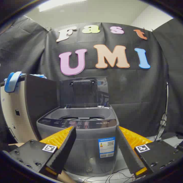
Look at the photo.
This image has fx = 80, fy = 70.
Operator: Is the spot at column 115, row 43 more in the foreground than the grey top-loading washing machine at pixel column 86, row 137?
Robot: nope
Operator: In this photo, does the spot at column 138, row 109 lie less than 90 centimeters from the point the shot was taken from?
Robot: yep
Operator: Which one is more distant from the lens: the spot at column 38, row 104 or the spot at column 67, row 98?
Robot: spot at column 67, row 98
Operator: Quick sanity check: the spot at column 80, row 93 more than 30 centimeters out from the camera?
Robot: yep
Operator: From where this photo was taken, how far away is the spot at column 153, row 92 in centimetres? Number only.
Robot: 72.0
